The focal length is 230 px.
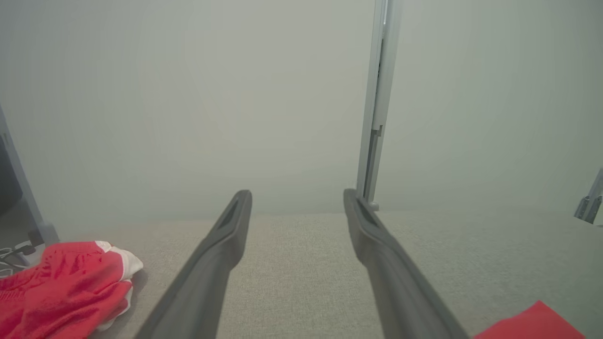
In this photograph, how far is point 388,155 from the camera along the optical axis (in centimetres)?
74.7

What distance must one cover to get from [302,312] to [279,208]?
1.645 ft

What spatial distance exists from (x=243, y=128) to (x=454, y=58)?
2.097 feet

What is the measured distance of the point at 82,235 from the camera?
395 millimetres

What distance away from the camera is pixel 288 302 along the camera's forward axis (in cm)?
25.2

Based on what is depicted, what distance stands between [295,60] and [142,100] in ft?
1.314

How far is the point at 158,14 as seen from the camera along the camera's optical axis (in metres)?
0.531

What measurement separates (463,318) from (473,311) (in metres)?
0.018

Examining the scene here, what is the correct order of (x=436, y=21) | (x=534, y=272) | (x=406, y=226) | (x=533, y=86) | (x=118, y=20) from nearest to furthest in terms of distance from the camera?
(x=534, y=272)
(x=406, y=226)
(x=118, y=20)
(x=436, y=21)
(x=533, y=86)

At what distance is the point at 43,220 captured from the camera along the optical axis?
633 mm

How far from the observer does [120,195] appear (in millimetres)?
645

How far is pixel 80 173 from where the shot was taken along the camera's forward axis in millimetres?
610

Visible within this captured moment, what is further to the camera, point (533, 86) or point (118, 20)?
point (533, 86)

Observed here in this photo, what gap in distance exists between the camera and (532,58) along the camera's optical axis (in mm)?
679

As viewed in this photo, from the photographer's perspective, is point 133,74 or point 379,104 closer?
point 133,74

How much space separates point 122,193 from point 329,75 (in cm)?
66.3

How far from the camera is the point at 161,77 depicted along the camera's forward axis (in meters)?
0.574

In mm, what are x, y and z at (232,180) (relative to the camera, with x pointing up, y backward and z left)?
(-47, -685, 200)

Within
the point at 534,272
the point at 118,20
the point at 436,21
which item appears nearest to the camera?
the point at 534,272

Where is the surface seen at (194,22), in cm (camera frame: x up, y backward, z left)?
(33.9, -54.9, 25.4)

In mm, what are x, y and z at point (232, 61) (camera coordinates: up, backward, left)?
(260, -590, 173)

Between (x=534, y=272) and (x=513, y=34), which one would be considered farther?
(x=513, y=34)

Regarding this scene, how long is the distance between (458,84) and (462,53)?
8.8 centimetres
